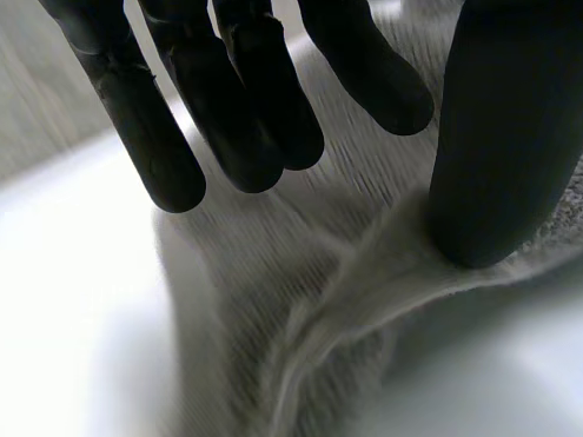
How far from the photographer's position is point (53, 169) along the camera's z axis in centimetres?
62.4

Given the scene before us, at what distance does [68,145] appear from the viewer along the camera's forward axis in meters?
0.67

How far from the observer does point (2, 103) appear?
0.61 metres

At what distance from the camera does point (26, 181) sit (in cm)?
61.1

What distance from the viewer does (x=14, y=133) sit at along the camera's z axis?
623 millimetres

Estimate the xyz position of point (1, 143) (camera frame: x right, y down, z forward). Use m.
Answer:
(-0.383, -0.100, 0.616)

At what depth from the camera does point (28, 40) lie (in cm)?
61.3

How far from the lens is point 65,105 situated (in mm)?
655

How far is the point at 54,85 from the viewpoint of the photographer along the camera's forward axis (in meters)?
0.64

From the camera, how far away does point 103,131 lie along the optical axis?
2.273ft
